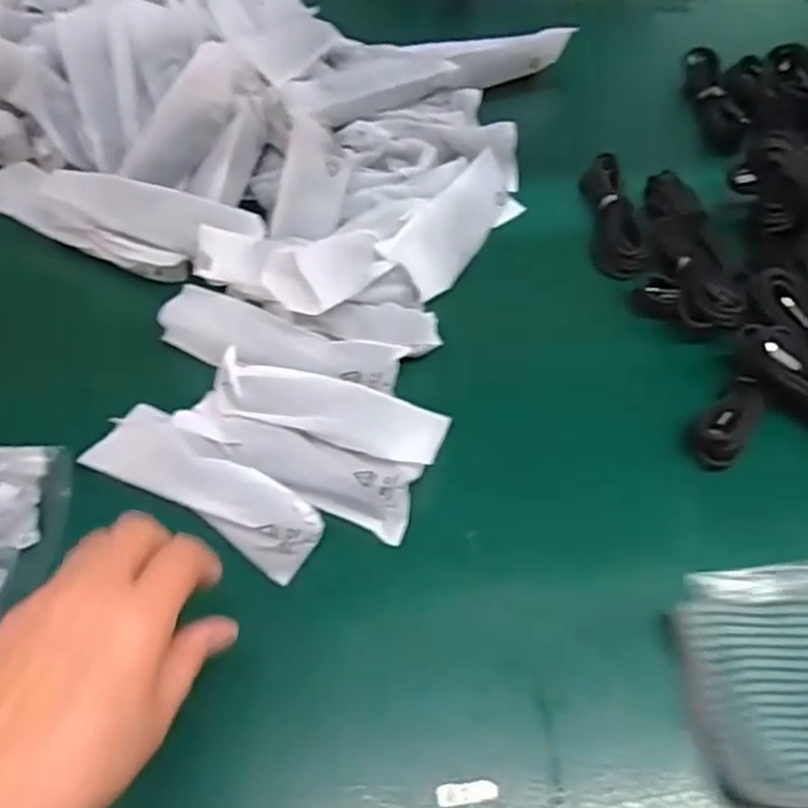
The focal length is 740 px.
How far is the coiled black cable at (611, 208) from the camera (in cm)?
57.3
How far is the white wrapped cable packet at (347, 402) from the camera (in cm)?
45.2
